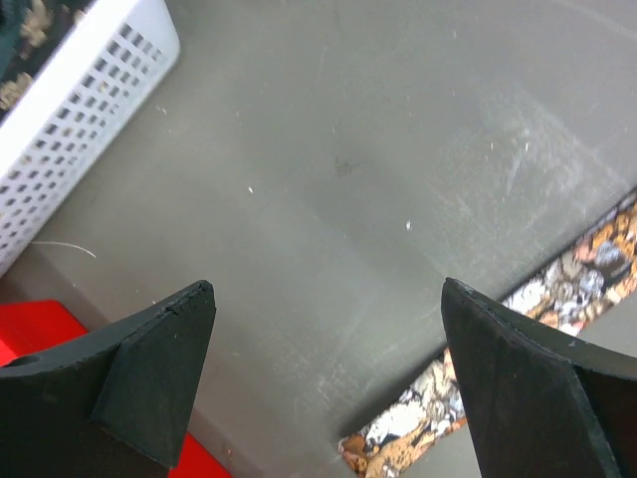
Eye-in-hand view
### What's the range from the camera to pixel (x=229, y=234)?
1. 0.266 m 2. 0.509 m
1. 0.266 m

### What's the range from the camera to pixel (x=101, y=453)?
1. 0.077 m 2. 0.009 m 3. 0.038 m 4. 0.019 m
1. 0.077 m

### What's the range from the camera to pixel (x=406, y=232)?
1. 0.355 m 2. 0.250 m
2. 0.250 m

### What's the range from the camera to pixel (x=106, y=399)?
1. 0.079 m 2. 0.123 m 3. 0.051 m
1. 0.079 m

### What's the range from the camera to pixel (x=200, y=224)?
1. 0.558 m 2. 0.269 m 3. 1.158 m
2. 0.269 m

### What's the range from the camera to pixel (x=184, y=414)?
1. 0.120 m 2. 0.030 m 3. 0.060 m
1. 0.120 m

